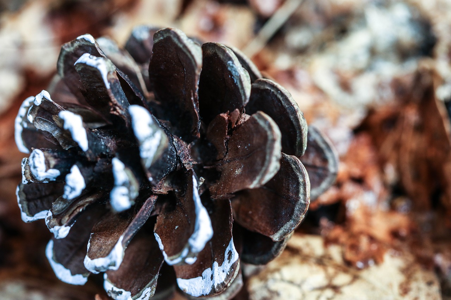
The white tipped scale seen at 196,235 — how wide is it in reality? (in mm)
11 millimeters
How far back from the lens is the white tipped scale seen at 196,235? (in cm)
9.4 centimeters
